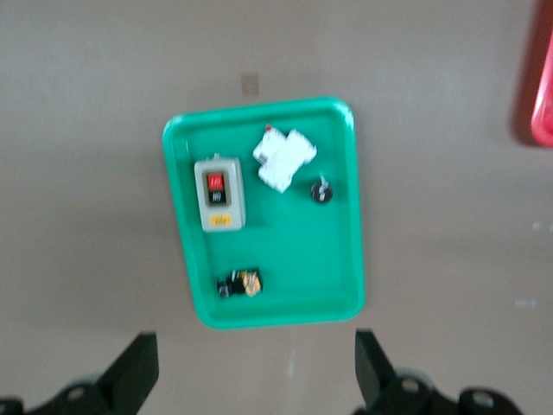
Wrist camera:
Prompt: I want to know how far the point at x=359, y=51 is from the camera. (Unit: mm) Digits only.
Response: 434

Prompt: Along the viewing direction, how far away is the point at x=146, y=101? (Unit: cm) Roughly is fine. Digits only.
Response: 47

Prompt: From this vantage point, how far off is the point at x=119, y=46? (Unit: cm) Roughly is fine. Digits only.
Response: 45

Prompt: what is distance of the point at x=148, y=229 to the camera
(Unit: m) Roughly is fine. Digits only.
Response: 0.52

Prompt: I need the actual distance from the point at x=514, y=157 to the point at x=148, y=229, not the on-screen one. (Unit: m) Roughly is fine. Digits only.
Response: 0.54

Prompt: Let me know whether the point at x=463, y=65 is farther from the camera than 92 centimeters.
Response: Nope

